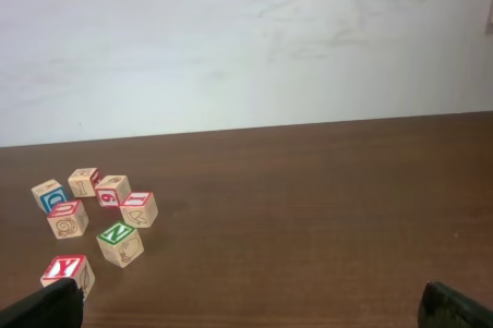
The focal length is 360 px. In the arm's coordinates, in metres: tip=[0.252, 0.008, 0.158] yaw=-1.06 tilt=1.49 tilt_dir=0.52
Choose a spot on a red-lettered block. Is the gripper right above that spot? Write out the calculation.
Red-lettered block: at (71, 267)
Spot straight below the gripper: below the image
Offset right in the image ≈ -0.176 m
Offset up in the image ≈ 0.166 m
Image right, in the arm's axes = (cos(yaw), sin(yaw)) = (cos(-1.06), sin(-1.06)) = (0.489, -0.872)
Image up, in the arm's axes = (-sin(yaw), cos(yaw)) = (0.872, 0.489)
Move = offset right × image right + offset up × image up = -0.176 × (0.489, -0.872) + 0.166 × (0.872, 0.489) = (0.059, 0.235) m
Goal = tip + move = (0.252, 0.008) + (0.059, 0.235) = (0.311, 0.243) m
Length of the move = √(0.059² + 0.235²) = 0.242 m
Lined up (within 0.02 m)? 0.242 ≥ 0.02, so no
